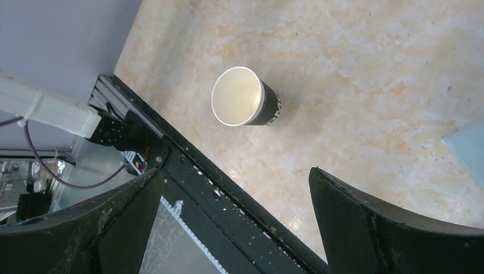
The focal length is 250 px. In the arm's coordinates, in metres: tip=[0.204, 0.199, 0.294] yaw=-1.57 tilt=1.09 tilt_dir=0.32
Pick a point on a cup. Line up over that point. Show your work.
Cup: at (246, 101)
Where the gripper would land: (329, 172)
Error right in the picture ≈ -0.132 m
Error up in the picture ≈ 0.127 m
Picture right, in the arm's axes = (cos(yaw), sin(yaw)) = (cos(-1.57), sin(-1.57)) = (0.001, -1.000)
Picture up, in the arm's axes = (-sin(yaw), cos(yaw)) = (1.000, 0.001)
Move = error right · picture right + error up · picture up = -0.132 · (0.001, -1.000) + 0.127 · (1.000, 0.001) = (0.127, 0.132) m
Target = tip + move = (0.204, 0.199) + (0.127, 0.132) = (0.331, 0.331) m
Distance to move = √(0.127² + 0.132²) = 0.183 m
Lined up to begin with (within 0.02 m)? 0.183 ≥ 0.02, so no
